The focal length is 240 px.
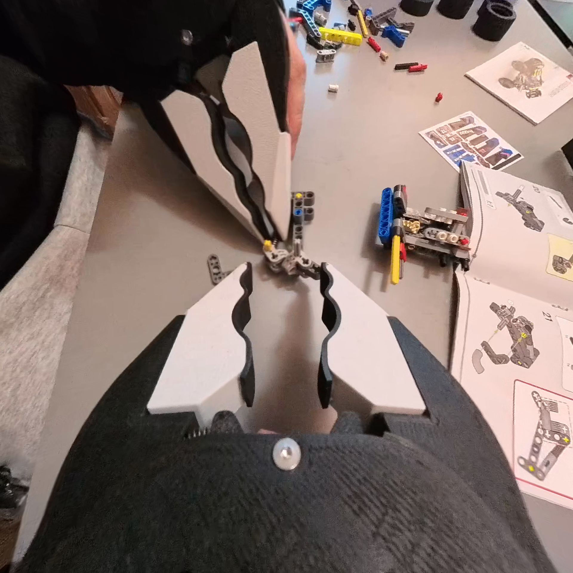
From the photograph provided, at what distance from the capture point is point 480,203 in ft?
0.666

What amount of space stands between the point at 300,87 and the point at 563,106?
0.371 m

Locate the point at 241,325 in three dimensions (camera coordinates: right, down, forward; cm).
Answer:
(-1.9, 1.7, 10.5)

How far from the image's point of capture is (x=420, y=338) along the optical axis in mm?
172

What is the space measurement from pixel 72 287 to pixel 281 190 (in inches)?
8.66

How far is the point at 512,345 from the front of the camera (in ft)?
0.564

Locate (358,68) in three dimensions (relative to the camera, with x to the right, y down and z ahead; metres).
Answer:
(0.085, -0.256, 0.282)

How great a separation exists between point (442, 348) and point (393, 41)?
38.4 cm

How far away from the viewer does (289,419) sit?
14.6 centimetres

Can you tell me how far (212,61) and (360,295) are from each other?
0.507 feet

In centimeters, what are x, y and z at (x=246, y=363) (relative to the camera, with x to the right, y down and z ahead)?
(-1.2, 2.3, 7.3)

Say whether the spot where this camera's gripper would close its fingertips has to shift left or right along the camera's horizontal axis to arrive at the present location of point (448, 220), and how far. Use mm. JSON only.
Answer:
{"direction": "right", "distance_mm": 126}

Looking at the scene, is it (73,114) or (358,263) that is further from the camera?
(73,114)

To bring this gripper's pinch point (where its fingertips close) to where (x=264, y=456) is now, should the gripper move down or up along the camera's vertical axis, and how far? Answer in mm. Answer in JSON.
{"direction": "down", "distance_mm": 49}

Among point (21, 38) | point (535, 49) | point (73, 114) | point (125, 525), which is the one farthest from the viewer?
point (535, 49)

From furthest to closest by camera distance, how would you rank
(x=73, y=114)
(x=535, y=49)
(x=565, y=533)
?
(x=535, y=49) > (x=73, y=114) > (x=565, y=533)

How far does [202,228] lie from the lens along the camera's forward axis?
0.611ft

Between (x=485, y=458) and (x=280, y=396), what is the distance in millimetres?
112

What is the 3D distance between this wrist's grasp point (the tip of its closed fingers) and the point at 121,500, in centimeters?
12.5

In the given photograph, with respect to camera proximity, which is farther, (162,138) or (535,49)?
(535,49)

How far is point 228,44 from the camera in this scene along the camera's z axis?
0.403ft

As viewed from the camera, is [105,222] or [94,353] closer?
[94,353]

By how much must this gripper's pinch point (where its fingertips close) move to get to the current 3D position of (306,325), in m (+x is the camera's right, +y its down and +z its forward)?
(0.014, 0.042, 0.015)

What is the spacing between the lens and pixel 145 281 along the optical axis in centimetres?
16.7

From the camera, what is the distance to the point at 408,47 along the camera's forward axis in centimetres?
30.9

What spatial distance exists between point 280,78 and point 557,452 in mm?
276

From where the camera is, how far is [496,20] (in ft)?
1.040
